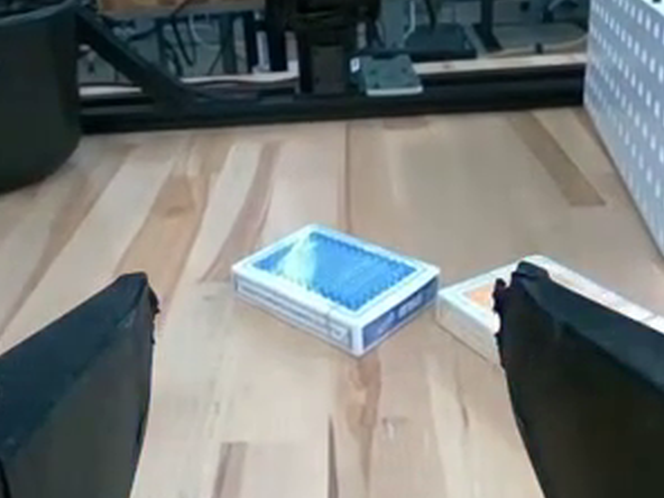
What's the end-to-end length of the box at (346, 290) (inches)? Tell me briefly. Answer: Somewhere around 3.8 inches.
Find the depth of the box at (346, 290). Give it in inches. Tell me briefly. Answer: 14.5 inches, roughly.
